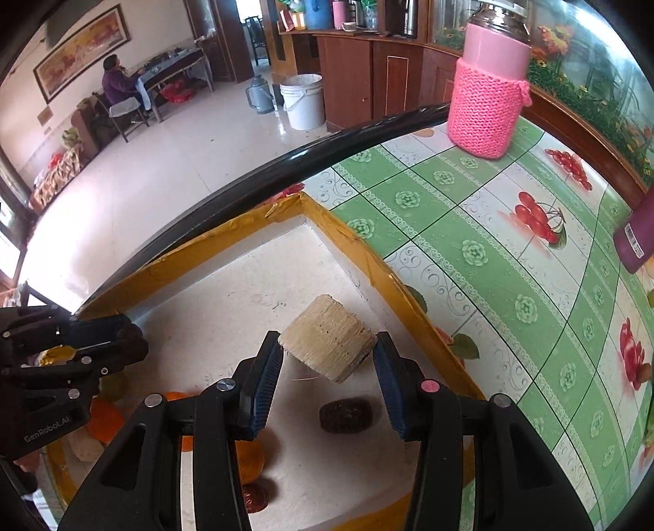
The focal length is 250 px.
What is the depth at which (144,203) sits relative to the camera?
4.683 feet

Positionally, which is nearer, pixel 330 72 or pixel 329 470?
pixel 329 470

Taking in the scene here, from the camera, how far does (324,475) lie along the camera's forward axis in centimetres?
10.2

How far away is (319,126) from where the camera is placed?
5.214ft

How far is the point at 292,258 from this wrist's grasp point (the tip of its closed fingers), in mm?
66

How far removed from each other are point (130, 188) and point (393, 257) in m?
2.33

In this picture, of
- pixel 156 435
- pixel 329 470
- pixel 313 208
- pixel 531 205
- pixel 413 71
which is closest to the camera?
pixel 156 435

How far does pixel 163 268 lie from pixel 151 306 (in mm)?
39

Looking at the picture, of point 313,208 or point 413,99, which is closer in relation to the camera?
point 313,208

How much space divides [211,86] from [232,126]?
1.70m

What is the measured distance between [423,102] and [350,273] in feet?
4.18

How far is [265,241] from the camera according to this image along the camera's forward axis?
6.96 inches

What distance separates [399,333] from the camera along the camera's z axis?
123 mm

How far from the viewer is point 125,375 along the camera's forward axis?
134 millimetres

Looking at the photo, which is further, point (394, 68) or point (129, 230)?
point (129, 230)

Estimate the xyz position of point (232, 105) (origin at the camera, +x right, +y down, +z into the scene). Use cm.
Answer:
(-95.6, -173.6, 206.3)

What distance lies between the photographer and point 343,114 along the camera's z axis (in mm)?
1305

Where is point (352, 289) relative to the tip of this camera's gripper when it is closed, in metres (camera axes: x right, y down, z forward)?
(0.016, -0.026, 0.025)

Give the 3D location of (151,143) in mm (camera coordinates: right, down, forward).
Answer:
(-1883, -1404, 1970)

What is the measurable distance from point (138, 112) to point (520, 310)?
12.698 feet

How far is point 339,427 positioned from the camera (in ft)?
0.35

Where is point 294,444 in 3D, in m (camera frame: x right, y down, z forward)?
(-0.017, 0.093, 0.113)

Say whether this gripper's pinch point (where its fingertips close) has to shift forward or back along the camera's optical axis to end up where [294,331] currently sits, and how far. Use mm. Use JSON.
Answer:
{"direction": "back", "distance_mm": 18}

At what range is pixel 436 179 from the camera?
7.89 inches

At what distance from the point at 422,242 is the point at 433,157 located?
112 mm

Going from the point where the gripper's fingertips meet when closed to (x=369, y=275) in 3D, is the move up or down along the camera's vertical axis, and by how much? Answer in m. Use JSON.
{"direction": "up", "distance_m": 0.035}

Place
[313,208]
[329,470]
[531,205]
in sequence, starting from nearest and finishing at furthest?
[329,470]
[313,208]
[531,205]
